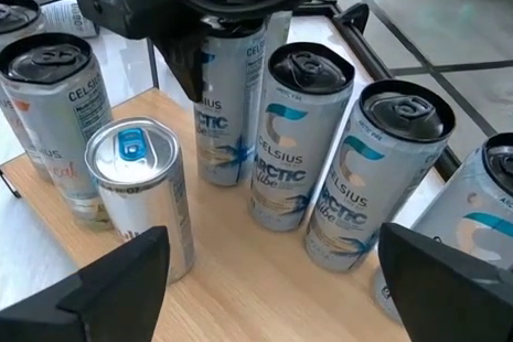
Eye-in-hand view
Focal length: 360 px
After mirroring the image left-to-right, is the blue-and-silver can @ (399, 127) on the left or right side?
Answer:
left
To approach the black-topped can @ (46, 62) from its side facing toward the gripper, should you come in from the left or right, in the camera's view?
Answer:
right
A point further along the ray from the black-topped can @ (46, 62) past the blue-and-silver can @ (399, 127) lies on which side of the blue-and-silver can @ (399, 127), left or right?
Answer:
right
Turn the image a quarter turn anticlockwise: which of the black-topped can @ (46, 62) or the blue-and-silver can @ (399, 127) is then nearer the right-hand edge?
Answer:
the blue-and-silver can
